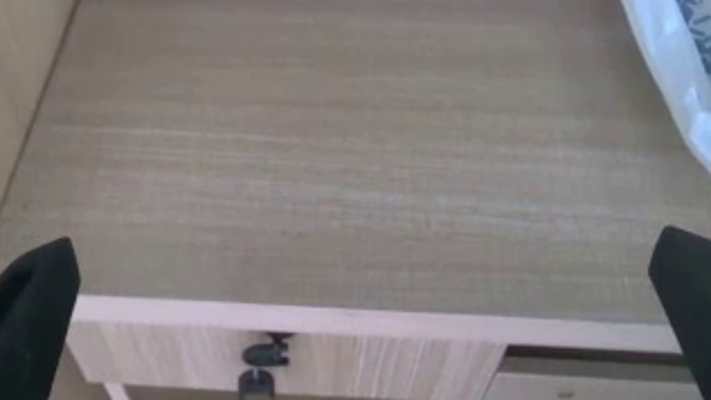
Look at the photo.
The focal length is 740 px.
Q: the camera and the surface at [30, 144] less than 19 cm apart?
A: no
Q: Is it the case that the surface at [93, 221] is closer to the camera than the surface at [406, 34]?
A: yes
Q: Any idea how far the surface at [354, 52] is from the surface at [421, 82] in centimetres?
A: 5 cm
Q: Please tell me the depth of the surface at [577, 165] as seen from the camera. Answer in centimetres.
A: 48 cm
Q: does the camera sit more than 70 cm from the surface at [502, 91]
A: no
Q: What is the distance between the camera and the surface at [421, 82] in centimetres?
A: 52 cm
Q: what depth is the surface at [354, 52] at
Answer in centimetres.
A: 54 cm
